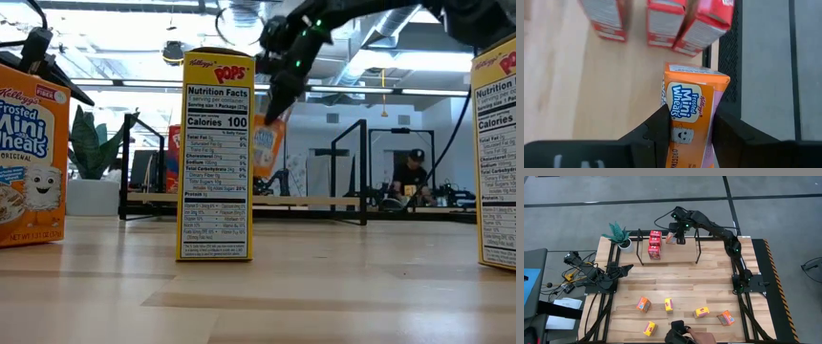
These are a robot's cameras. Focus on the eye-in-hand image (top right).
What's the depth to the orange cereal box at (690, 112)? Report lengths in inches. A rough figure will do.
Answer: It's about 3 in away.
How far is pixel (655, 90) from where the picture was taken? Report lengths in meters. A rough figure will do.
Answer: 0.25 m or so.
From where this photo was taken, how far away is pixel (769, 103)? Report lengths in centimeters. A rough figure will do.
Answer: Around 142 cm.
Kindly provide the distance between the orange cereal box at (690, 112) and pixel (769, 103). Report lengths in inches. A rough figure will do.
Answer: Straight line: 63 in.
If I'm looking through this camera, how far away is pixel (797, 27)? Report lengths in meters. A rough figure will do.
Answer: The depth is 1.60 m.
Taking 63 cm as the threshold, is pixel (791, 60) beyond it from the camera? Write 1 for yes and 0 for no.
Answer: 1
